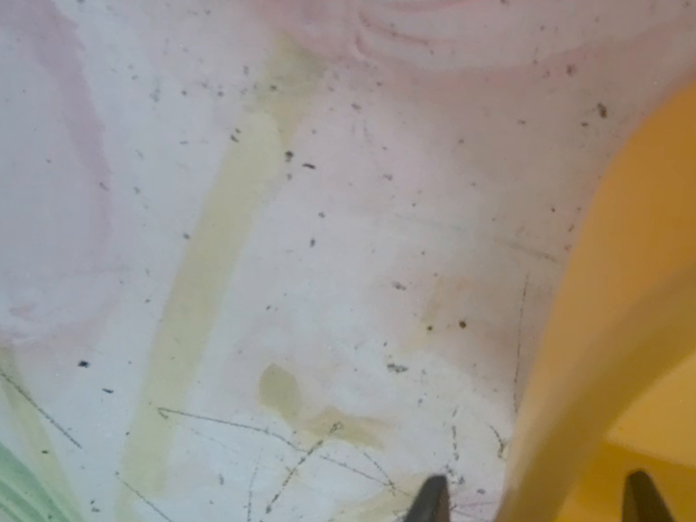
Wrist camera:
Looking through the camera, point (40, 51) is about 137 mm away.
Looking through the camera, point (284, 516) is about 213 mm away.
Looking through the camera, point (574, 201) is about 118 mm away.
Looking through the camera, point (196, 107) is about 133 mm away.
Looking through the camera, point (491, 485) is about 180 mm away.
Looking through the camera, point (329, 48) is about 116 mm away.
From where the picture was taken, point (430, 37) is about 108 mm away.
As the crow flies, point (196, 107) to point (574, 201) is 78 mm.
